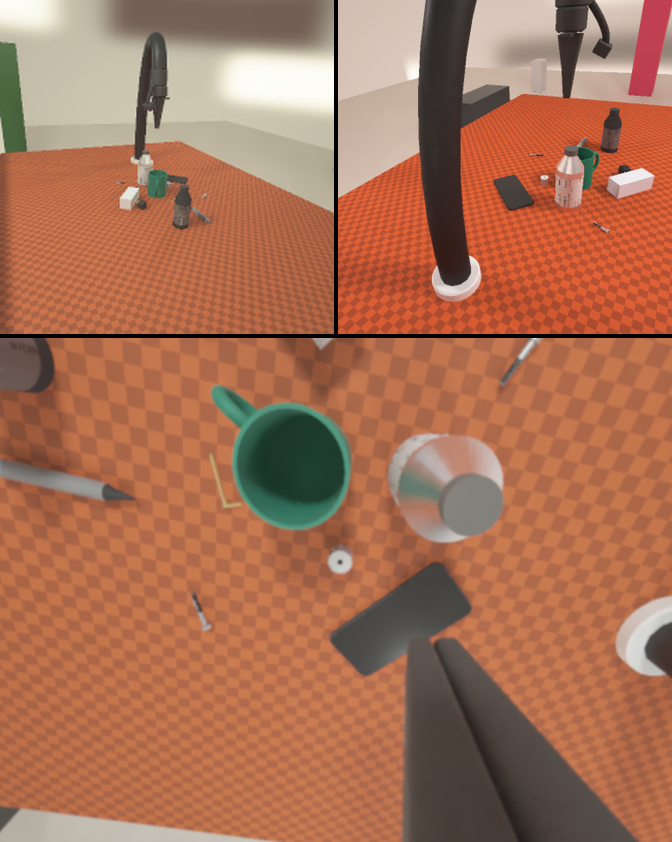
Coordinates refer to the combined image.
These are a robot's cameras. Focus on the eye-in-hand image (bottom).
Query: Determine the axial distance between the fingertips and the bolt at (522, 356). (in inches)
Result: 9.9 in
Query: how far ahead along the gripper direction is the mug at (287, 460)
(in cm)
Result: 25.8 cm
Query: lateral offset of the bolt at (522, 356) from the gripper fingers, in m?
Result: Right 0.108 m
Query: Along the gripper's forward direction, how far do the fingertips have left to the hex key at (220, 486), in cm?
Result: 26.0 cm
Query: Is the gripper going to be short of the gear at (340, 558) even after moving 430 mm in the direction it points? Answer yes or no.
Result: No
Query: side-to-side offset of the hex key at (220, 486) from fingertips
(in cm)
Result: Left 14.4 cm
